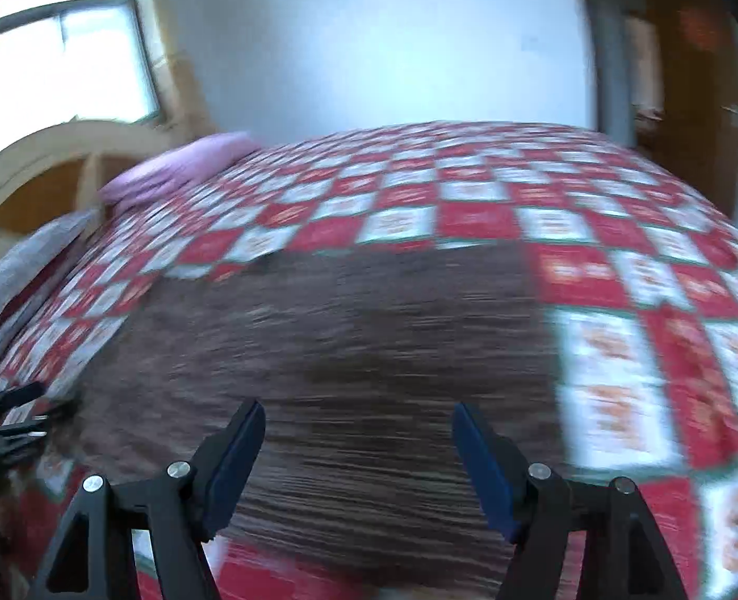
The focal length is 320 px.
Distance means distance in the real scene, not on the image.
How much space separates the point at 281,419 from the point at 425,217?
11.08 inches

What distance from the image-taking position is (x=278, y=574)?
0.108m

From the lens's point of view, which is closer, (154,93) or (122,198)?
(122,198)

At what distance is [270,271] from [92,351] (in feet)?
0.856

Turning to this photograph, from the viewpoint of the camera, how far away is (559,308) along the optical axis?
0.732 feet

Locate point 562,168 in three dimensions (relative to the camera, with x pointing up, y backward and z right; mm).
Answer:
(250, -485, 362)

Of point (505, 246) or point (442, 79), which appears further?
point (442, 79)

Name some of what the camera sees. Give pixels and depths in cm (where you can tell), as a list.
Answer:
- bedspread [642,284]
- garment [354,357]: 21.0 cm

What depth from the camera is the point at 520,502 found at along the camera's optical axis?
0.195 ft

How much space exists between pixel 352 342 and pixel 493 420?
0.359 feet

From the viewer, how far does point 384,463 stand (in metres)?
0.150

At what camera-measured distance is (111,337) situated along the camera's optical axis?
294mm

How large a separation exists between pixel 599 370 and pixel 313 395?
190 millimetres

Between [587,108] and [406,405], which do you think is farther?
[587,108]

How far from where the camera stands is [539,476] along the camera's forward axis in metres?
0.065

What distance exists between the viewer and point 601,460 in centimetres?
12.3

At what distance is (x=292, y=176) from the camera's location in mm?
666

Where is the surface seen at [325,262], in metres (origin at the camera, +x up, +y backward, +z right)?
(0.038, -0.319, -0.043)
